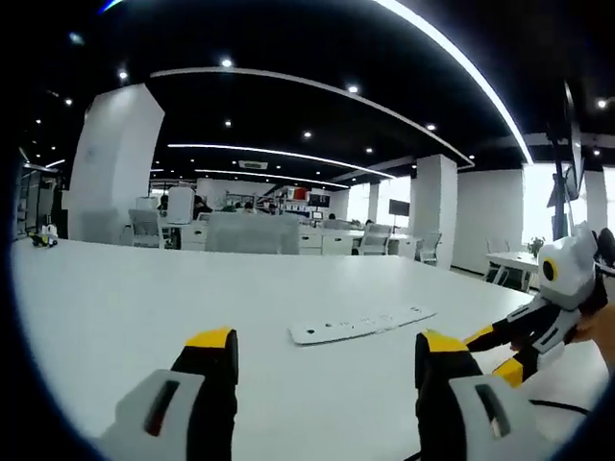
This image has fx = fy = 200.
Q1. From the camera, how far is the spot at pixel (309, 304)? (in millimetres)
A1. About 400 mm.

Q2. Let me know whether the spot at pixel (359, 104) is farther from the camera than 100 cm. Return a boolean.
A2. True

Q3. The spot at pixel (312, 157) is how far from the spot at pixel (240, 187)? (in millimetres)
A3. About 1953 mm.

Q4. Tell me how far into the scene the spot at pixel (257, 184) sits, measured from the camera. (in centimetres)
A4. About 482.2 cm.

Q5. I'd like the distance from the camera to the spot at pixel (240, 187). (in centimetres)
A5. About 472.2 cm.

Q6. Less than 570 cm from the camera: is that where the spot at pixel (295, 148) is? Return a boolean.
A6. True

